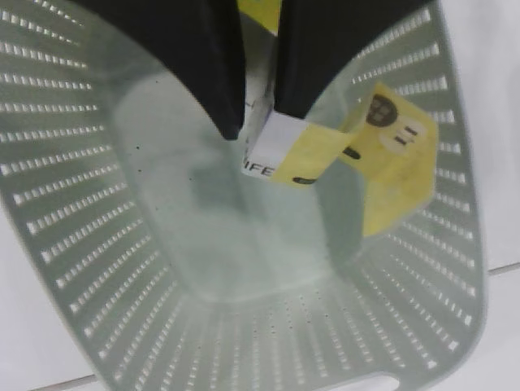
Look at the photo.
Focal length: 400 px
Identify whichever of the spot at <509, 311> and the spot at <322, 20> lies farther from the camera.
The spot at <509, 311>.

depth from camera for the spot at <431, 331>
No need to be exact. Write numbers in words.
One hundred seventy-three millimetres.

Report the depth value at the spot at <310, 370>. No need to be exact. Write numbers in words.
One hundred eighty-five millimetres.

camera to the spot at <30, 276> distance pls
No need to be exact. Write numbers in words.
Two hundred thirty-nine millimetres.

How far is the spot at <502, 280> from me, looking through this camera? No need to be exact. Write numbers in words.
Two hundred forty-eight millimetres.

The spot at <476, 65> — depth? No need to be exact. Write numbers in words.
Two hundred seventeen millimetres.

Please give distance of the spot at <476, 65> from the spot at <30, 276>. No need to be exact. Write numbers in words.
Two hundred eighty millimetres.

